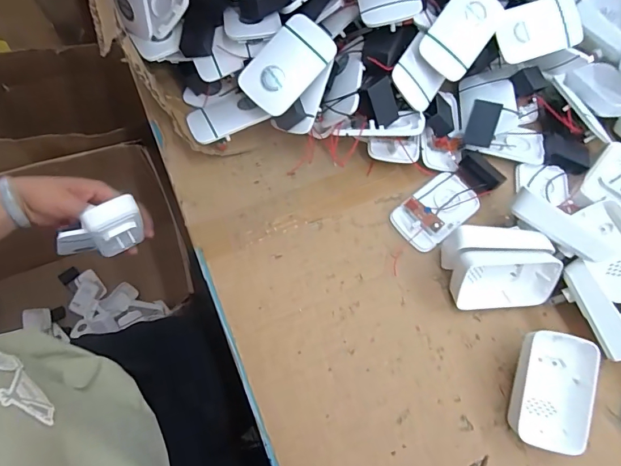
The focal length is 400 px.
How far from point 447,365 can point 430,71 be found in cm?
30.8

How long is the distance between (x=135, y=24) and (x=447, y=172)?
0.372m

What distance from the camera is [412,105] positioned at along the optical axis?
0.438 metres

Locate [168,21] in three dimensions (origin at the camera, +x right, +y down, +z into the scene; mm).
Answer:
(-144, -215, 395)

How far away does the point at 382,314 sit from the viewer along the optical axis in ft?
1.314

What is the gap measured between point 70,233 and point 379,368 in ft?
1.196

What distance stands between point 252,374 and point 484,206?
0.309 metres

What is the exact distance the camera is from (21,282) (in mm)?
1108

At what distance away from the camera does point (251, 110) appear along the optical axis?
0.423 meters

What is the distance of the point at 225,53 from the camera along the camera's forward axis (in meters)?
0.409

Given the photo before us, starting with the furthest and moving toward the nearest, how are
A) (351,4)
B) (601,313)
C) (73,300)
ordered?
(73,300) → (351,4) → (601,313)

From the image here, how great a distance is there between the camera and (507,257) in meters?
0.378

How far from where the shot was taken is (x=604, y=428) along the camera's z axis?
0.378 metres

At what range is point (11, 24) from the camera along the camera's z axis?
1141mm

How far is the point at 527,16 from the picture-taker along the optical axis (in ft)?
1.425

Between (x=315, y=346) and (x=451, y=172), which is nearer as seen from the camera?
(x=315, y=346)

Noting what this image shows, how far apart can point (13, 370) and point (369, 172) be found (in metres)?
0.367

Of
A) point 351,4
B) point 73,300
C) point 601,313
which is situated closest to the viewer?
point 601,313

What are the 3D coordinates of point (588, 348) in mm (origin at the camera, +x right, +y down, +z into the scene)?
(245, 102, 362)

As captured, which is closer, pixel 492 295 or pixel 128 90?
pixel 492 295

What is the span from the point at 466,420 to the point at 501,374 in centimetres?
5.7

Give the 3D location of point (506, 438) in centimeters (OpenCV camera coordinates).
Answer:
(17.5, 18.4, 36.8)

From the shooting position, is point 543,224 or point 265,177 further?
point 265,177
